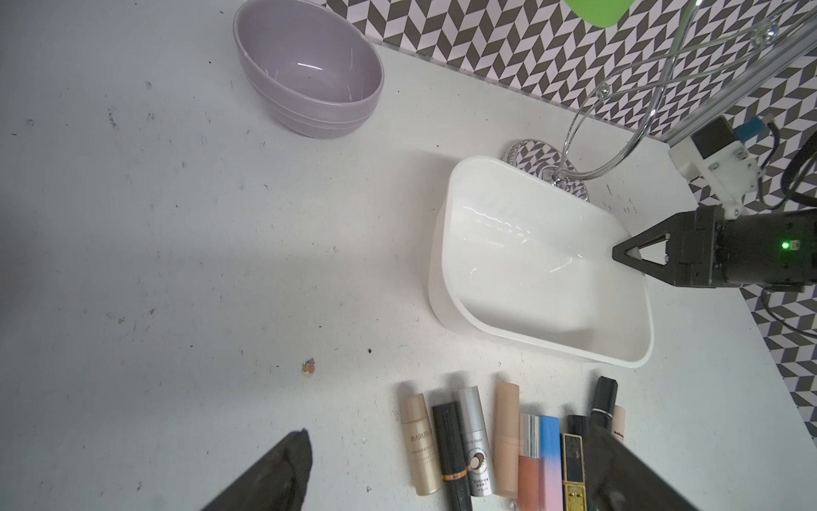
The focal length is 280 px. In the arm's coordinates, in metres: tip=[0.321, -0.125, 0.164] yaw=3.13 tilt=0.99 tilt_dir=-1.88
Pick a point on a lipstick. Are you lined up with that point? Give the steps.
Lipstick: pixel (447, 421)
Where the gripper would land, going straight down: (354, 430)
Error right in the image ~ 0.073 m
Error up in the image ~ 0.006 m
Image right, in the arm's axes = (cos(yaw), sin(yaw)) = (cos(3.13), sin(3.13)) = (-1.000, 0.012)
Image up, in the arm's axes = (-sin(yaw), cos(yaw)) = (-0.012, -1.000)
Move = error right * image right + error up * image up = 0.073 * (-1.000, 0.012) + 0.006 * (-0.012, -1.000) = (-0.073, -0.005) m
Target = tip + move = (0.321, -0.125) + (-0.073, -0.005) = (0.248, -0.130) m
Length of the move = sqrt((-0.073)**2 + (-0.005)**2) = 0.073 m
Lined up (within 0.02 m)? 0.073 >= 0.02, so no
